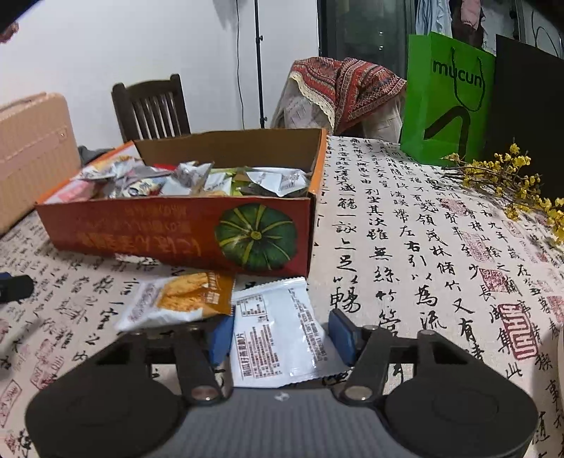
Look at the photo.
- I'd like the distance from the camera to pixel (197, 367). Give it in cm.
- 6.6 centimeters
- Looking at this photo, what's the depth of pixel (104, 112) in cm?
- 64.8 centimeters
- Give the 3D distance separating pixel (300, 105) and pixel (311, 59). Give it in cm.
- 27.8 centimeters
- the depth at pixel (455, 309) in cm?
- 16.8 centimeters
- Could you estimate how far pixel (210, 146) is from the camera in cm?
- 36.7 centimeters
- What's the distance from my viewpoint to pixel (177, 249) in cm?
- 20.3 centimeters
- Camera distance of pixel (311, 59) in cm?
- 94.4 centimeters
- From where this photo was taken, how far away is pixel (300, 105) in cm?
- 95.3 centimeters
